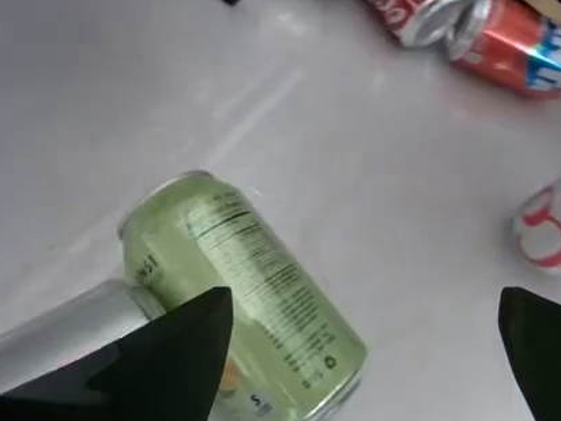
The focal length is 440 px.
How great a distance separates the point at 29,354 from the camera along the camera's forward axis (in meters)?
0.15

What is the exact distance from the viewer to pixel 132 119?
282 mm

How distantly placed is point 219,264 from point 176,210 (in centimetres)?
3.0

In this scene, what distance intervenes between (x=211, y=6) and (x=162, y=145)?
0.14 m

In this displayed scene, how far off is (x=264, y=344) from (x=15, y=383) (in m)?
0.08

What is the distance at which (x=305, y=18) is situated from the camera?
0.38 m

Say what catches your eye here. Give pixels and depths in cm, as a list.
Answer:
- silver can (6,349): 15.4 cm

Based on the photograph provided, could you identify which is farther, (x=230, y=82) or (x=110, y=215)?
(x=230, y=82)

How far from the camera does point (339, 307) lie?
10.19 inches

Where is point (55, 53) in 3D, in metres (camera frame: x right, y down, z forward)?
(-0.139, -0.097, 0.289)

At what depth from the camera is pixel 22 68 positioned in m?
0.28

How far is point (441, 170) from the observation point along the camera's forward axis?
338 mm

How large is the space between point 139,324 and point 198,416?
0.279 ft

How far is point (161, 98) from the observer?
0.29 m

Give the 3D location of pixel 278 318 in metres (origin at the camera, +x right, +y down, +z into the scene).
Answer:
(0.000, 0.044, 0.178)

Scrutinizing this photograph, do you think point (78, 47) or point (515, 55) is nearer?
point (78, 47)

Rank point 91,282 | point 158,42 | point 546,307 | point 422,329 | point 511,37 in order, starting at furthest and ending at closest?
point 511,37 > point 158,42 > point 422,329 > point 91,282 > point 546,307

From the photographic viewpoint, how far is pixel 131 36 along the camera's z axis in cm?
31.4
